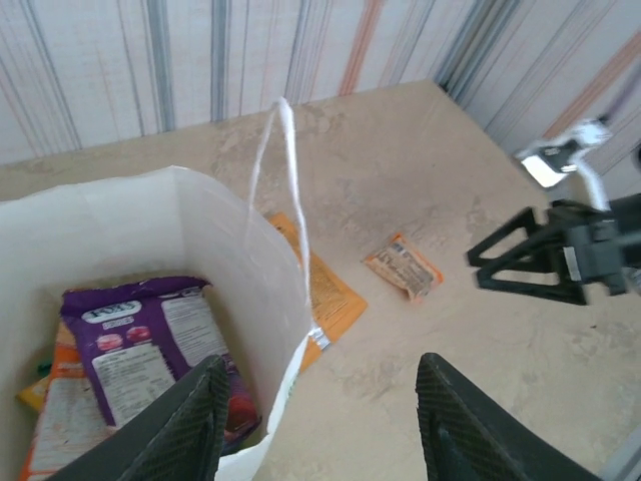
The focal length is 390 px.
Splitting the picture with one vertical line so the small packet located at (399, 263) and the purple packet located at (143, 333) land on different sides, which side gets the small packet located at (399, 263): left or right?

right

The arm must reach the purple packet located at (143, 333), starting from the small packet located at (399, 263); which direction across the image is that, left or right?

left

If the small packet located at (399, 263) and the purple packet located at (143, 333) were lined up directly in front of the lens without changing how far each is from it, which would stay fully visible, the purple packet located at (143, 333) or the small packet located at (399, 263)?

the purple packet

